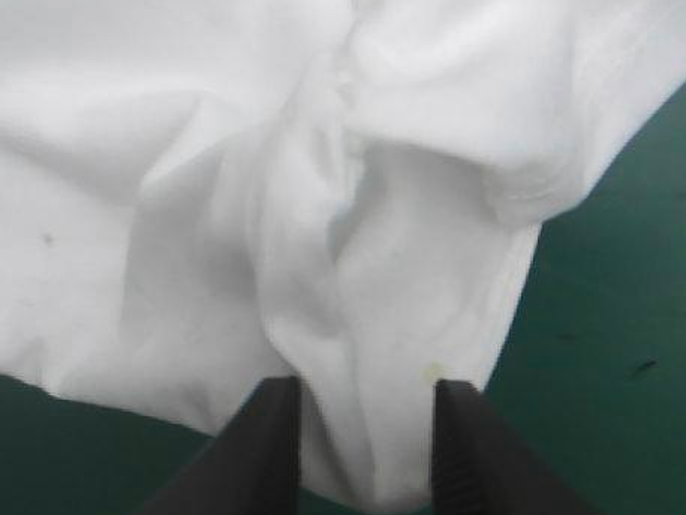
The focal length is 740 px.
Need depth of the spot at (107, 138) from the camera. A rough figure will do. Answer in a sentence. The camera sees the spot at (107, 138) at a depth of 18 centimeters.
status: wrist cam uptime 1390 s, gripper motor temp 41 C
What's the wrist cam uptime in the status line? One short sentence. The wrist cam uptime is 1390 s.
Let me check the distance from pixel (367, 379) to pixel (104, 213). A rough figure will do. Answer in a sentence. Going straight from pixel (367, 379) to pixel (104, 213) covers 8 centimeters.
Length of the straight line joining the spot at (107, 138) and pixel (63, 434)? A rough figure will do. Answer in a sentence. As the crow flies, the spot at (107, 138) to pixel (63, 434) is 8 centimeters.
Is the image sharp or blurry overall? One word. Blurry
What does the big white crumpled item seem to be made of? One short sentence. It seems to be made of soft fabric.
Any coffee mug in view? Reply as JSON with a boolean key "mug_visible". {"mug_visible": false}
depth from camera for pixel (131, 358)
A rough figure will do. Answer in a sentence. In this image, the depth of pixel (131, 358) is roughly 19 centimeters.
